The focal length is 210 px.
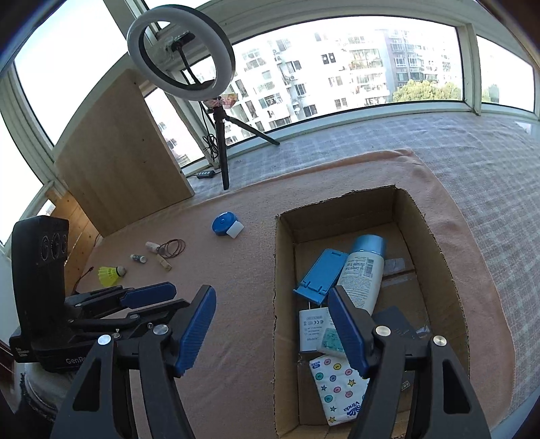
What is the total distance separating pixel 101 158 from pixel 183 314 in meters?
0.667

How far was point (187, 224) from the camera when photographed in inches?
17.90

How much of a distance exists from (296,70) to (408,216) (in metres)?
0.473

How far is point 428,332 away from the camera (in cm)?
15.8

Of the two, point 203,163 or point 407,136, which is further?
point 203,163

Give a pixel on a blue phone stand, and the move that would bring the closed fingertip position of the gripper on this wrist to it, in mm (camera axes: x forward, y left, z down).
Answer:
(322,274), offset (114, -61, 11)

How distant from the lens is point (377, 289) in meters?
0.187

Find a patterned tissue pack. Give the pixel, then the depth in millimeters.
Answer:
(338,382), 147 millimeters

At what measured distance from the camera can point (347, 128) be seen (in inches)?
18.69

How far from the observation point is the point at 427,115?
0.404 metres

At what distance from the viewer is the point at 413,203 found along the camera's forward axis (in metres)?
0.196

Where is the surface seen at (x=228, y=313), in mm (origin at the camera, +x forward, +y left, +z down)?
(278, 60, 112)

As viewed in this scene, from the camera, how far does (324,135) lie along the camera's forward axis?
0.490 meters

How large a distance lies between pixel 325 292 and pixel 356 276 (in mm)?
42

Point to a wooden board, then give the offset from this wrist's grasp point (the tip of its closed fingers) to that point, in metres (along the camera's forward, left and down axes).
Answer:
(125, 152), offset (0.317, 0.409, -0.267)

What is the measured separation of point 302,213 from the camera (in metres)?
0.264

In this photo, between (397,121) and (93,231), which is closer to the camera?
(397,121)

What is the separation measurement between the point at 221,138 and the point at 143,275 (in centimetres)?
36.4

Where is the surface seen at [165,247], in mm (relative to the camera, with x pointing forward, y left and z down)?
(435, 242, 28)

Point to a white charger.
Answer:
[312,329]

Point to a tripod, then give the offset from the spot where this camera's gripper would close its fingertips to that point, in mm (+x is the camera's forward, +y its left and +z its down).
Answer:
(221,142), offset (312, 116, -251)

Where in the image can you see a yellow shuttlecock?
(110, 273)

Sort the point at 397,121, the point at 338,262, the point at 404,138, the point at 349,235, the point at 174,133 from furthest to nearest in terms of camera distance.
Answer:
1. the point at 174,133
2. the point at 397,121
3. the point at 404,138
4. the point at 349,235
5. the point at 338,262
